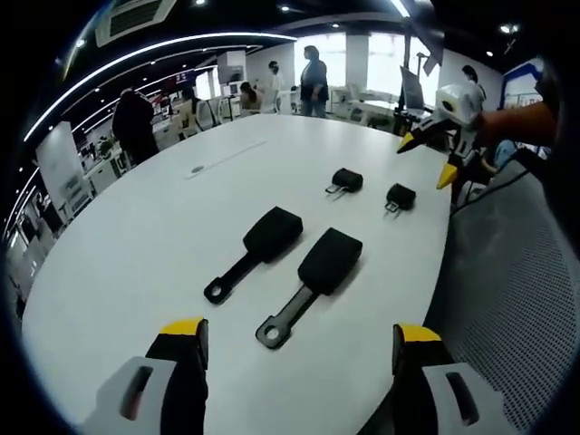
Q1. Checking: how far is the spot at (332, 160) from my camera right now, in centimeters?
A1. 44.1 centimeters

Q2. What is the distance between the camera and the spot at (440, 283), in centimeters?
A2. 21.4 centimeters

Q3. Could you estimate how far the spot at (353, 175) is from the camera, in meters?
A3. 0.347 meters

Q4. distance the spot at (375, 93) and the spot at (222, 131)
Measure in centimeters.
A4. 369.9 centimeters

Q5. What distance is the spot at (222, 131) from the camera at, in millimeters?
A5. 719 millimeters

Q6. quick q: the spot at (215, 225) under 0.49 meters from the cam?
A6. yes

